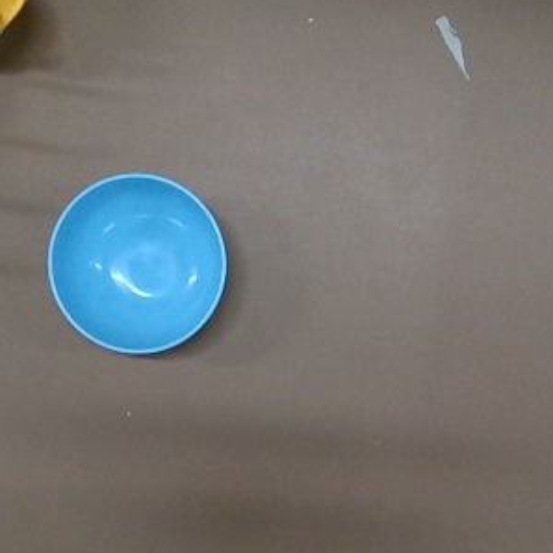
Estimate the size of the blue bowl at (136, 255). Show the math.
Physical size: about 13.6 cm
Edge pixels: (137, 175), (137, 353)
Apparent size = 353 - 175 = 178 px
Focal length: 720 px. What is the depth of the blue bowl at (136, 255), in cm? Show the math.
Distance = focal length * physical size / apparent size = 720 * 13.6 / 178 = 55.0 cm
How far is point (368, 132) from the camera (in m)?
0.580
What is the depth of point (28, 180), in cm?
58.9
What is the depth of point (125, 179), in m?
0.540
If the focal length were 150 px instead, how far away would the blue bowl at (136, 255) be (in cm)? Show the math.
Distance = focal length * physical size / apparent size = 150 * 13.6 / 178 = 11.5 cm
